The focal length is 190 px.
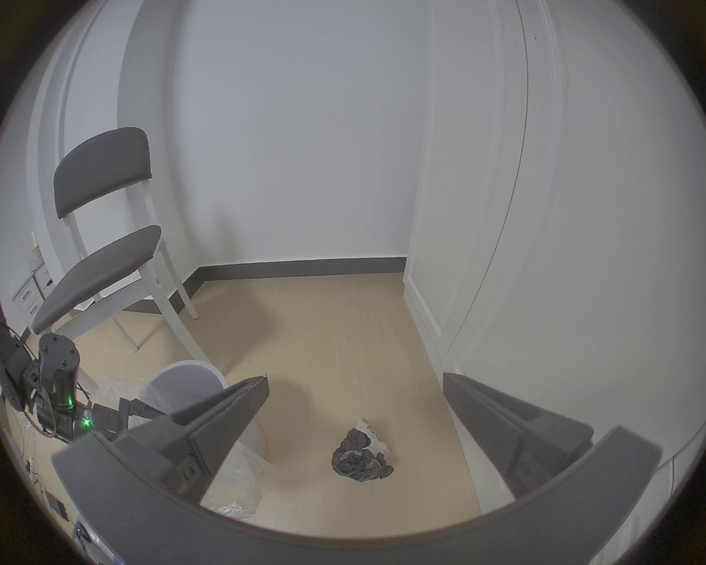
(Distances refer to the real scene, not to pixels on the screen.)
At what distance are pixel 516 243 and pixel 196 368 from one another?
23.88 inches

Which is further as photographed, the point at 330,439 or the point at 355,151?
the point at 355,151

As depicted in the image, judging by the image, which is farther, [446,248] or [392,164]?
[392,164]

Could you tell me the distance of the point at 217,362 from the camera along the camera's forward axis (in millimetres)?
535

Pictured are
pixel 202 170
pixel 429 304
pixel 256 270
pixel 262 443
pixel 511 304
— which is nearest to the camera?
pixel 511 304

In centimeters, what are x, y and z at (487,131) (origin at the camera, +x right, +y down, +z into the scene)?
(24.4, -27.3, 23.7)

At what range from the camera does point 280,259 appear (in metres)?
0.910

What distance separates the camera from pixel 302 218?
80.4 cm

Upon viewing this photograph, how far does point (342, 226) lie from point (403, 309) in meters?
0.455

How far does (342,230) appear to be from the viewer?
0.855 meters

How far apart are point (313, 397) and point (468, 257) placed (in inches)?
20.65

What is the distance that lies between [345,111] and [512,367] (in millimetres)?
901

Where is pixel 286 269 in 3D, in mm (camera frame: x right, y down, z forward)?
(-335, -71, 940)

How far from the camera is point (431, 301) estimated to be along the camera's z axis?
0.537 m

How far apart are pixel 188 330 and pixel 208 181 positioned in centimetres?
64.8

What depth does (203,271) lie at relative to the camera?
0.881 metres

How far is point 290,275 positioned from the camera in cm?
96.2

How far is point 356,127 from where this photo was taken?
0.606 metres

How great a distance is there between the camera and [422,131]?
2.020 feet

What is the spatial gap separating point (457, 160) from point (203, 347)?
0.973 meters

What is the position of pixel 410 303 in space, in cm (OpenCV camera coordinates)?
(23.3, 8.0, 73.7)

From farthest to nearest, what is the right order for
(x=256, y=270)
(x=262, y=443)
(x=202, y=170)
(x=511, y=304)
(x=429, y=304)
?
(x=256, y=270) → (x=202, y=170) → (x=429, y=304) → (x=262, y=443) → (x=511, y=304)

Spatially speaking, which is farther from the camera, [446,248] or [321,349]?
[321,349]
